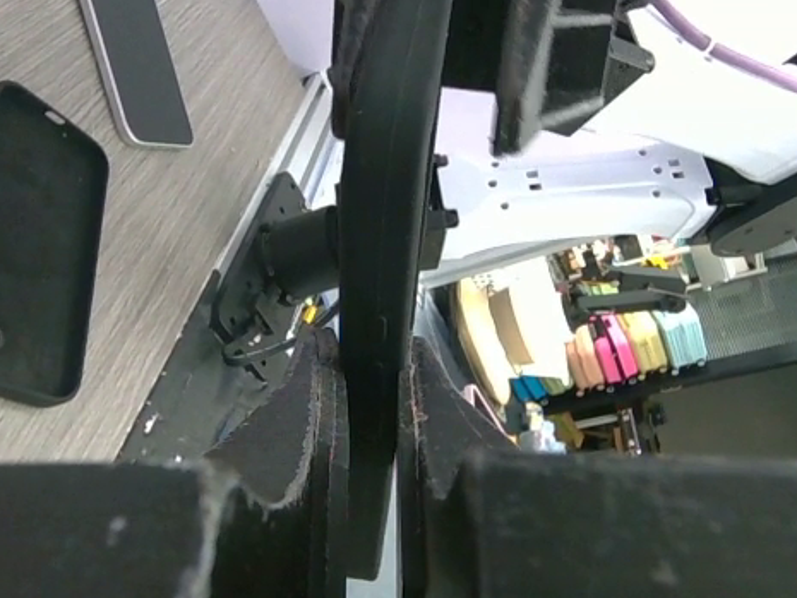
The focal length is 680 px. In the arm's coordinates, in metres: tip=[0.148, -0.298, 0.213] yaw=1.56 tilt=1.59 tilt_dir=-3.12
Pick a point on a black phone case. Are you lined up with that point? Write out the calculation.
Black phone case: pixel (28, 201)
Spot straight below the gripper: left of the image
Gap right in the image ≈ 0.010 m
Gap up in the image ≈ 0.154 m
Image right, in the arm's axes = (cos(yaw), sin(yaw)) = (cos(1.56), sin(1.56)) = (0.011, 1.000)
Image up, in the arm's axes = (-sin(yaw), cos(yaw)) = (-1.000, 0.011)
Move = gap right * image right + gap up * image up = 0.010 * (0.011, 1.000) + 0.154 * (-1.000, 0.011) = (-0.154, 0.012) m
Target = tip + move = (0.148, -0.298) + (-0.154, 0.012) = (-0.006, -0.286) m
Length of the move = sqrt((-0.154)^2 + 0.012^2) = 0.154 m
Lined up (within 0.02 m)? 0.154 >= 0.02, so no
